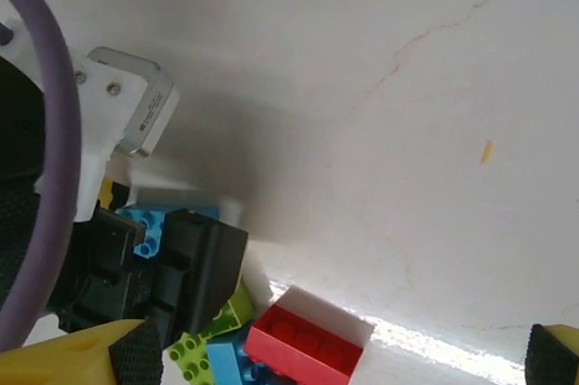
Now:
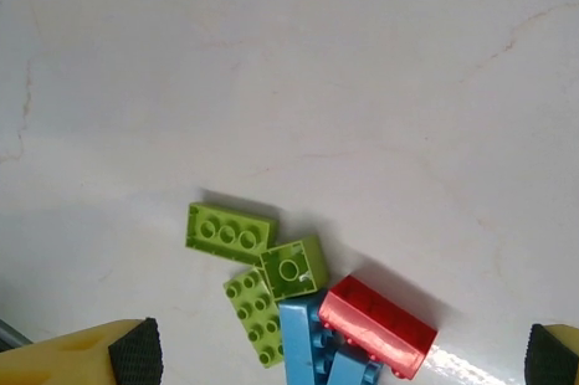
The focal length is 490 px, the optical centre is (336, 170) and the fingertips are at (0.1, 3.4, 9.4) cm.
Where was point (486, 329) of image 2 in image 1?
[408, 342]
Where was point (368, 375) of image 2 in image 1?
out of view
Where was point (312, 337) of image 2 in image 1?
[242, 372]
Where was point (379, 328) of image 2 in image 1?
[304, 357]
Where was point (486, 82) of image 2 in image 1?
[377, 106]
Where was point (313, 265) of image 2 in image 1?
[235, 301]
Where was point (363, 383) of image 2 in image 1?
out of view
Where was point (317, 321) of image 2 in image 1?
[245, 355]
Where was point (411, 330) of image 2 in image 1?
[336, 354]
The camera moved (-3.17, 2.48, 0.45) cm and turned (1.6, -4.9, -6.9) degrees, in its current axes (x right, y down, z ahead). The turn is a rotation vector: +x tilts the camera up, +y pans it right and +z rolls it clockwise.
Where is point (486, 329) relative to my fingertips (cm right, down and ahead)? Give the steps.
Same point in image 1: (408, 342)
Lens distortion: small
With the camera's turn undone = (408, 342) rotated by (-1.6, 4.9, 6.9) degrees = (430, 370)
Disparity in x = 430 − 486 = -56 px
Pixels from centre = 430 − 336 = 94 px
Depth = (focal length × move right − pixels from centre × move ahead) ÷ disparity = (490 × (-3.17) − 94 × 0.45) ÷ (-56) = (-1553.3 − 42.3) ÷ (-56) = -1595.6 ÷ (-56) = 28.5 cm
Right of the camera = (x − centre x) × depth ÷ focal length = (486 − 336) × 28.5 ÷ 490 = 8.7 cm
Down from the camera = (y − centre y) × depth ÷ focal length = (329 − 170) × 28.5 ÷ 490 = 9.2 cm
Offset = (right, down, depth) − fingertips = (8.7, 9.2, 28.5) − (0.1, 3.4, 9.4) = (8.6, 5.8, 19.1) cm
Between the fingers? no
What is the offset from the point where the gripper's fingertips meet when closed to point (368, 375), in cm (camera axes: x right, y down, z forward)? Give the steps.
Same point in image 1: out of view, so can't triangulate
Depth ≈ 27.5 cm
Right of the camera = (x − centre x) × depth ÷ focal length = (368 − 336) × 27.5 ÷ 490 = 1.8 cm
Down from the camera = (y − centre y) × depth ÷ focal length = (375 − 170) × 27.5 ÷ 490 = 11.5 cm
Offset = (right, down, depth) − fingertips = (1.8, 11.5, 27.5) − (0.1, 3.4, 9.4) = (1.7, 8.1, 18.1) cm
Between the fingers? no
